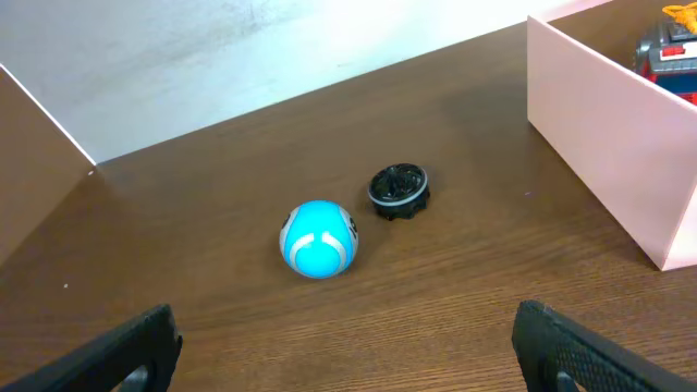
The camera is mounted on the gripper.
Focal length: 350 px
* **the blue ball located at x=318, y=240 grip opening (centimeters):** 5.7
